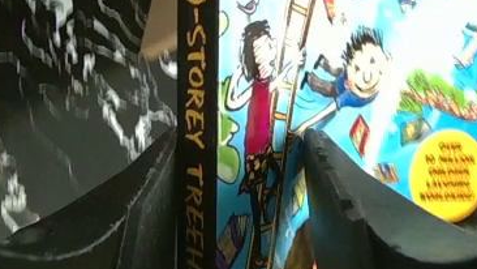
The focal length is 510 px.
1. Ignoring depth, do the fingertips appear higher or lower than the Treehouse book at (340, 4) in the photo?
lower
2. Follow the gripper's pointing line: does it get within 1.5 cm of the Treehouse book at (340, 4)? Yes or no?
no
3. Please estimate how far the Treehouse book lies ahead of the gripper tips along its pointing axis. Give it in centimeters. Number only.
3.1
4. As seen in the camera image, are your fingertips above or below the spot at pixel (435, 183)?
above
